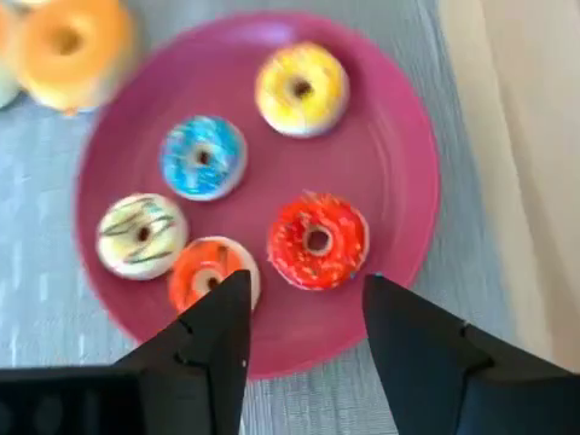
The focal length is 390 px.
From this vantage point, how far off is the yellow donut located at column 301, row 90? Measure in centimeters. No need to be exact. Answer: Estimated at 22 centimeters.
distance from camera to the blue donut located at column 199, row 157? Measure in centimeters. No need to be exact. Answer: 22 centimeters or so.
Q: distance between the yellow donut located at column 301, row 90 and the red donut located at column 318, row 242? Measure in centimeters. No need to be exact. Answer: The distance is about 9 centimeters.
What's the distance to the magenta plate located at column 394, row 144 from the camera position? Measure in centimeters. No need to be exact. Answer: That's 21 centimeters.
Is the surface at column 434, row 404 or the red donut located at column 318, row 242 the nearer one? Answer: The surface at column 434, row 404 sits closer.
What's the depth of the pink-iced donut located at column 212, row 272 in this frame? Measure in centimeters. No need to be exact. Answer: Close to 20 centimeters.
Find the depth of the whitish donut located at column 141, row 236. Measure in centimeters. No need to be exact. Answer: About 22 centimeters from the camera.
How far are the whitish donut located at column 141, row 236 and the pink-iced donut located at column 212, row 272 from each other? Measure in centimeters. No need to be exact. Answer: About 5 centimeters apart.
